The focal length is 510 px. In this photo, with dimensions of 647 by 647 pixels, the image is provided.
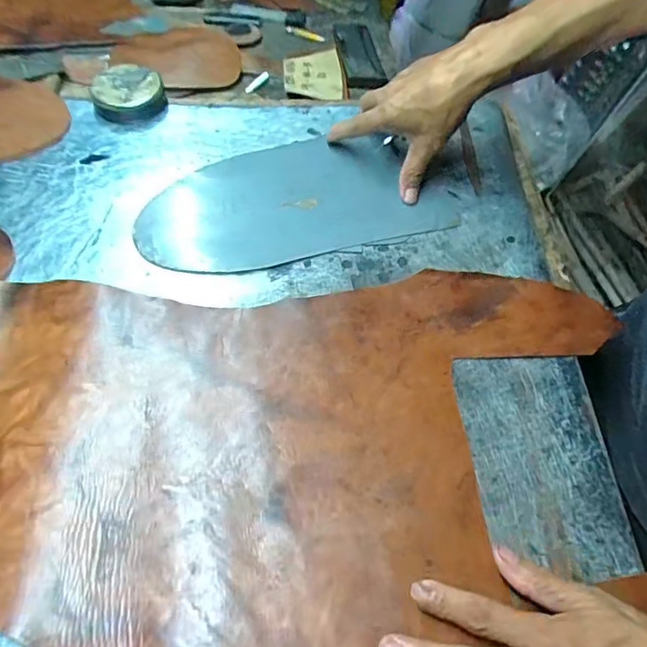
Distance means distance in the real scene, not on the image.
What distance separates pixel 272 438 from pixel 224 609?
111 mm

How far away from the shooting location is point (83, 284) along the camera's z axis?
1.387 ft

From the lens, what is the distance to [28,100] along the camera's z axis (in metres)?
0.558

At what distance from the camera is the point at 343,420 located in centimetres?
37.9

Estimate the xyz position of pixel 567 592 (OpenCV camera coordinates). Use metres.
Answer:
(0.144, 0.159, 0.300)

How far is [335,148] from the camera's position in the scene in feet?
1.794

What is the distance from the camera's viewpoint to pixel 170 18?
72.9 cm

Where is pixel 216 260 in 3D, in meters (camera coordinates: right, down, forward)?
(-0.096, -0.057, 0.458)

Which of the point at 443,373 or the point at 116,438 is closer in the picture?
the point at 116,438

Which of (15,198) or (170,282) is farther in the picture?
(15,198)

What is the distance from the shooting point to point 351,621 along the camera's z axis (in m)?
0.308

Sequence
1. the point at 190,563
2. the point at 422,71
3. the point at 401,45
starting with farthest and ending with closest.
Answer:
the point at 401,45 → the point at 422,71 → the point at 190,563

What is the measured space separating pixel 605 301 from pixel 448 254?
131.7 centimetres

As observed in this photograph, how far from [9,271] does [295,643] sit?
0.370m

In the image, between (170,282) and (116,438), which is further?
(170,282)

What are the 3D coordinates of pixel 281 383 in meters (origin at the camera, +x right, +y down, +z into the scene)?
(-0.032, 0.046, 0.392)

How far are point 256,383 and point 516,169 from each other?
36.6 cm

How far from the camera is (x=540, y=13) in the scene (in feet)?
1.280

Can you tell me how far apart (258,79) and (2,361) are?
1.520ft

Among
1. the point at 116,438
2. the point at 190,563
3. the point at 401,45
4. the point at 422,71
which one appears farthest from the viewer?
the point at 401,45

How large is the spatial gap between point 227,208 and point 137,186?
9.6 centimetres

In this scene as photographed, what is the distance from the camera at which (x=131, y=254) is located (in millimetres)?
456

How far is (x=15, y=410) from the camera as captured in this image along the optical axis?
0.361m
